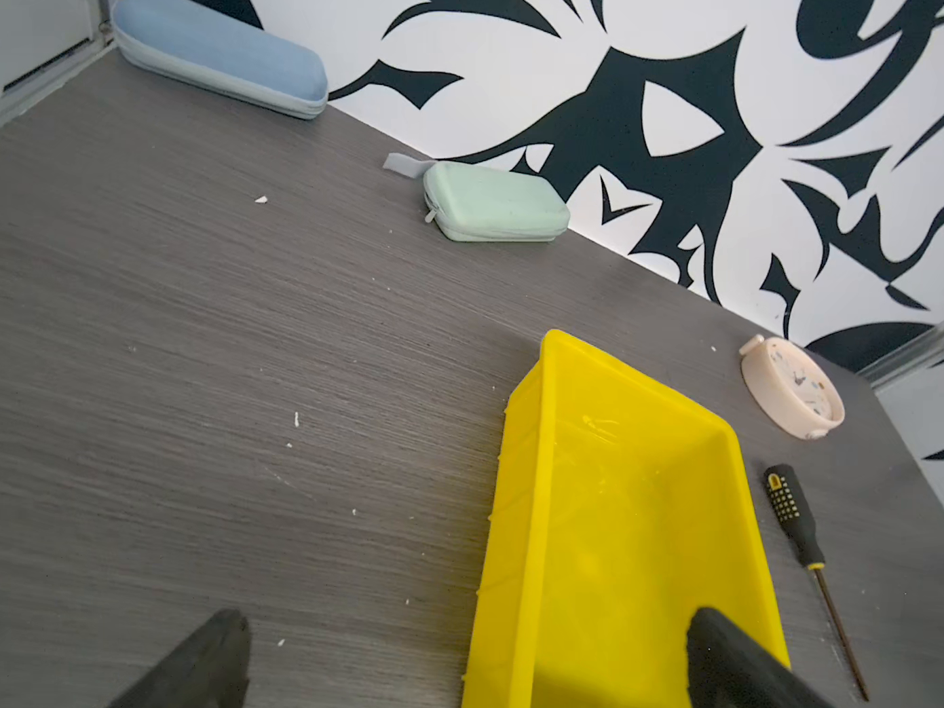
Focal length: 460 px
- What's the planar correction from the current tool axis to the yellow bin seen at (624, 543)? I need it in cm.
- 13.5 cm right and 17.0 cm down
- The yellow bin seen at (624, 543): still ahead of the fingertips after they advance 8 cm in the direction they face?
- yep
